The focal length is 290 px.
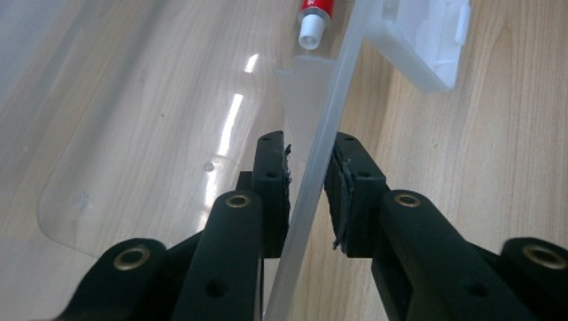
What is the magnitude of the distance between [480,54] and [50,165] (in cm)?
29.1

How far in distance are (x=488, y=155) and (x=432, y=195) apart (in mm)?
40

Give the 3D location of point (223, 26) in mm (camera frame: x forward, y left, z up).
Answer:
(212, 45, 99)

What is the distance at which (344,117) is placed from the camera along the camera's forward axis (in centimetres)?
18.0

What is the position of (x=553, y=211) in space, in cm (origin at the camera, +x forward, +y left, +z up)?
(15.0, -14.0, -2.7)

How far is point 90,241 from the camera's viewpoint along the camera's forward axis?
177 mm

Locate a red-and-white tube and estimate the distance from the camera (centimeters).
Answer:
(315, 20), 17.9 centimeters

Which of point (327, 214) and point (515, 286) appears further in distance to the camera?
point (327, 214)

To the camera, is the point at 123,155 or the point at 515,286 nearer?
the point at 515,286

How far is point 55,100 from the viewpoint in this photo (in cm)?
21.1

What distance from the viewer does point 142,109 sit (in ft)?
0.655

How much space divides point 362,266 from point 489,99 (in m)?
0.124

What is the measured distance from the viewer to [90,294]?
5.1 centimetres

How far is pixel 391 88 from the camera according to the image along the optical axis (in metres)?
0.181

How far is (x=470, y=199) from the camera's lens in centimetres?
15.6

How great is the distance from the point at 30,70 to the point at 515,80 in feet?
1.112

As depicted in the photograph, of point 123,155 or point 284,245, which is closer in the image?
point 284,245

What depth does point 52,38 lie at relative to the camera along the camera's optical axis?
230mm
